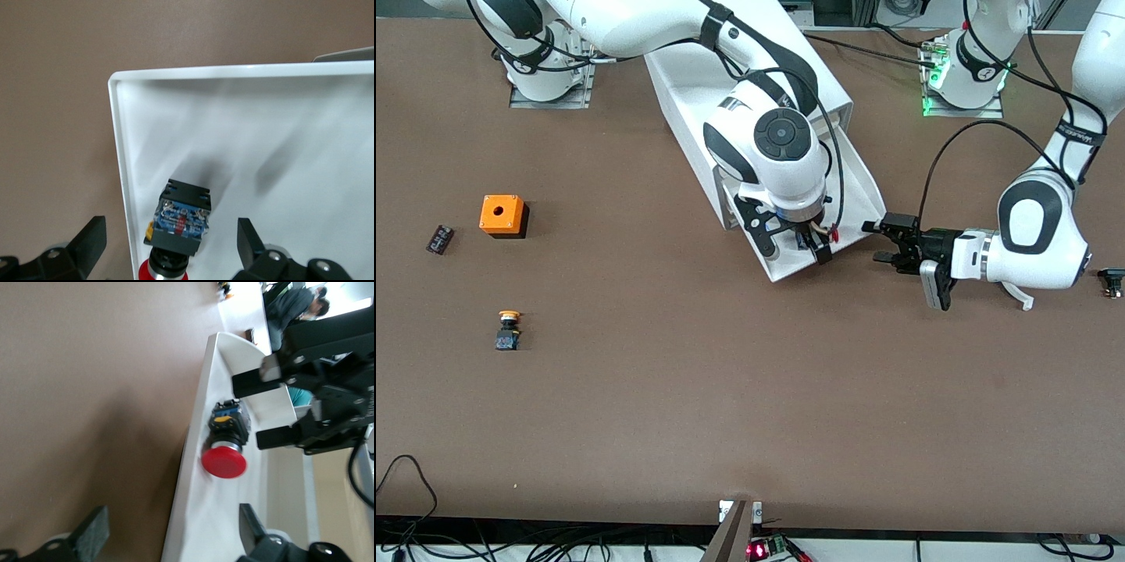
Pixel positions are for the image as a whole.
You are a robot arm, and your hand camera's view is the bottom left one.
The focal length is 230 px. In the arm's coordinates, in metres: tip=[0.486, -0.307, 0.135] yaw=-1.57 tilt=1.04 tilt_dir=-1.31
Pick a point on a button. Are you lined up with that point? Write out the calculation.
Button: at (223, 463)
Where the gripper would land if lowered vertically: (62, 494)
Offset right in the picture ≈ 0.050 m
Offset up in the picture ≈ 0.031 m
Picture right, in the arm's axes = (cos(yaw), sin(yaw)) = (cos(-1.57), sin(-1.57)) = (0.001, -1.000)
Picture up, in the arm's axes = (-sin(yaw), cos(yaw)) = (1.000, 0.001)
Move = offset right * picture right + offset up * picture up = 0.050 * (0.001, -1.000) + 0.031 * (1.000, 0.001) = (0.031, -0.050) m
Target = tip + move = (0.486, -0.307) + (0.031, -0.050) = (0.517, -0.357) m
Distance to move = sqrt(0.031^2 + (-0.050)^2) = 0.059 m
Lined up (within 0.02 m)? 0.059 >= 0.02, so no
